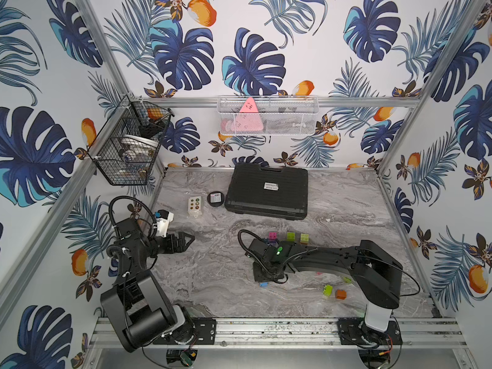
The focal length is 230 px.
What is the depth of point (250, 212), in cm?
105.9
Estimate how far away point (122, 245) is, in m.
0.590
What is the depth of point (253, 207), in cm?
100.6
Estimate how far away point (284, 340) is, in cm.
75.1
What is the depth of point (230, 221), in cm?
103.9
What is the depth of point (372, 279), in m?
0.459
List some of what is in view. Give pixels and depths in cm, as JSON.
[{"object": "orange lego brick", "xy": [340, 294], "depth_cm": 83.7}, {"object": "green lego brick", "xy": [327, 290], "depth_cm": 82.6}, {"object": "black plastic tool case", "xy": [250, 185], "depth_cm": 106.9}, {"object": "aluminium base rail", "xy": [280, 334], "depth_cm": 76.4}, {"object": "black wire basket", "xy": [126, 154], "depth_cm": 84.7}, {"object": "black round tape roll", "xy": [215, 199], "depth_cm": 109.0}]
